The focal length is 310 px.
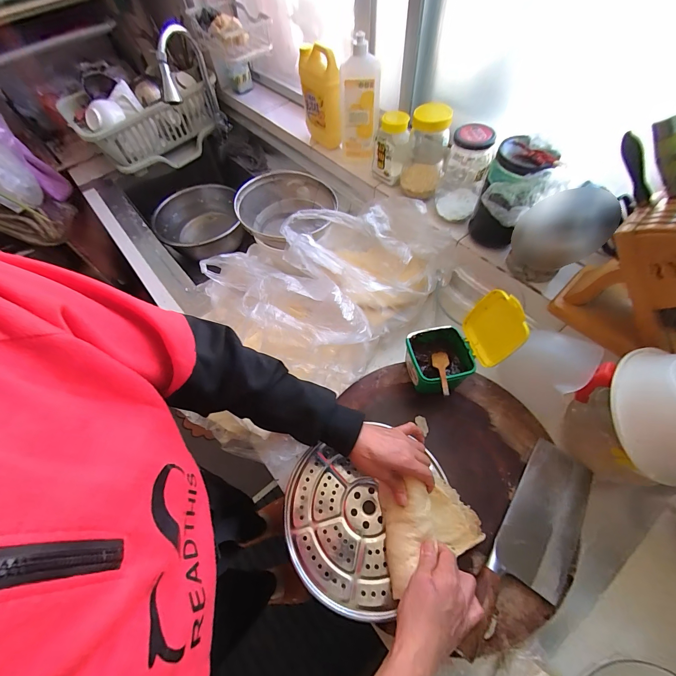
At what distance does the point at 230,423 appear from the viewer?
1.860 feet

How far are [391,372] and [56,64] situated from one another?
1411 millimetres

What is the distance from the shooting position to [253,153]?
104.6 cm

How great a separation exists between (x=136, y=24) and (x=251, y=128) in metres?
0.467

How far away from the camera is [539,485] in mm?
471

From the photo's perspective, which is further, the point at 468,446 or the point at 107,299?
the point at 468,446

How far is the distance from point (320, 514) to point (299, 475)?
0.064 meters

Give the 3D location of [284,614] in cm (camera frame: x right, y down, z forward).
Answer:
(-18.9, 97.4, 110.8)

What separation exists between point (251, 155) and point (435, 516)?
1126 millimetres

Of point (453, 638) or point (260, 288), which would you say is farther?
point (260, 288)

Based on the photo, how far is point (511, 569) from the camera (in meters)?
0.414

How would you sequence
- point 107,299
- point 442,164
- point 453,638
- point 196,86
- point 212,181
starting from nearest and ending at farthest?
point 107,299, point 453,638, point 442,164, point 196,86, point 212,181

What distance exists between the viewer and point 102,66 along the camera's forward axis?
1.049 metres

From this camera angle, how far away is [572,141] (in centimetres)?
112.8

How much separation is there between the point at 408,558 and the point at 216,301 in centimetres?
61.6

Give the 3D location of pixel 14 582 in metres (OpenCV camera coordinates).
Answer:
(-0.146, 0.110, 0.142)

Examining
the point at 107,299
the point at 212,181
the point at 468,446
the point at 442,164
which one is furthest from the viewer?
the point at 212,181

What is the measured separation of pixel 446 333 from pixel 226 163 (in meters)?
0.996

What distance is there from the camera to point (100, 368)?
23.8 cm

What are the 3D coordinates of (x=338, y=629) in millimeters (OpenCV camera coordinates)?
(2, 988, 1067)

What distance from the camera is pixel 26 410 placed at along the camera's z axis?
182 millimetres

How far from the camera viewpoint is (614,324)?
20.46 inches

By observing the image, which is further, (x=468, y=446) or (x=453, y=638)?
(x=468, y=446)
